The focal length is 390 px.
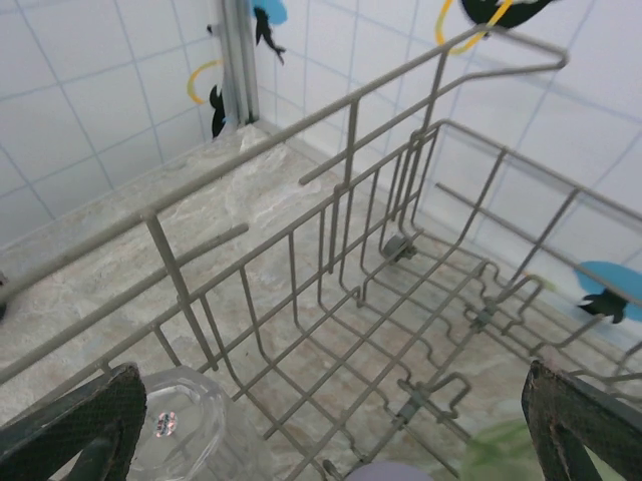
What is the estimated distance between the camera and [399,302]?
386mm

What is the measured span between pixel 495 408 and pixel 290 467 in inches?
7.19

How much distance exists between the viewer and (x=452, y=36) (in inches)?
14.67

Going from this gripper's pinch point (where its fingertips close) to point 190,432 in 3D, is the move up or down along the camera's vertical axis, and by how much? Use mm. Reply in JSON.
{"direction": "down", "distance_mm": 64}

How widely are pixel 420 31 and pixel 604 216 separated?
0.254 meters

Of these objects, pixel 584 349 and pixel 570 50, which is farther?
pixel 584 349

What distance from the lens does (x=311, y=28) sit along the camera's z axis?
1.581 ft

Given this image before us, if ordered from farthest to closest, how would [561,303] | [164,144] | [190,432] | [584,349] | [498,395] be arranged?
[164,144] > [561,303] > [584,349] > [498,395] > [190,432]

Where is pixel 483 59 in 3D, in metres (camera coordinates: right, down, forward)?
(0.149, -0.171, 0.366)

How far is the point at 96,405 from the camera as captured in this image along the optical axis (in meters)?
0.076

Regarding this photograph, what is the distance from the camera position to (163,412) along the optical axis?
0.677 feet

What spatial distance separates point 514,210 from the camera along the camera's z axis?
0.428 metres

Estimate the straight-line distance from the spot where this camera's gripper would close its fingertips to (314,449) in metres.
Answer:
0.254

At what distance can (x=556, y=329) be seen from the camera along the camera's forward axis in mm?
399

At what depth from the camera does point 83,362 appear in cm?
35.4

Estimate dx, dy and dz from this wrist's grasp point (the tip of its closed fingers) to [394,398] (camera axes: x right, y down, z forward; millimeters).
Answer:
(59, 103, 248)

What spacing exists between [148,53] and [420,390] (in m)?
0.503

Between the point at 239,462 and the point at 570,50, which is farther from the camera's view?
the point at 570,50

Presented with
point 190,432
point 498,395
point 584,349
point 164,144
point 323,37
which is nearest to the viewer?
point 190,432

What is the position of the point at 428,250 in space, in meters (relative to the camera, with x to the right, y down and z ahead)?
(0.120, 0.010, 0.455)

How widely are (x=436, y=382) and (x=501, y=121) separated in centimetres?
25.9

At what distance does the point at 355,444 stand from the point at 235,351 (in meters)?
0.135

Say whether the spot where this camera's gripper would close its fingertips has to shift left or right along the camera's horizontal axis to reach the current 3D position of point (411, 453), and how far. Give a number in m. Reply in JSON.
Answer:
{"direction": "right", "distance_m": 0.068}

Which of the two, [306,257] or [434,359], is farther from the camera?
[306,257]

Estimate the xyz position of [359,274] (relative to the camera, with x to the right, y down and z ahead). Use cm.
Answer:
(3.8, 3.6, 43.2)

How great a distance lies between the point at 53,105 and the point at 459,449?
1.798ft

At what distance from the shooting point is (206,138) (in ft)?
2.101
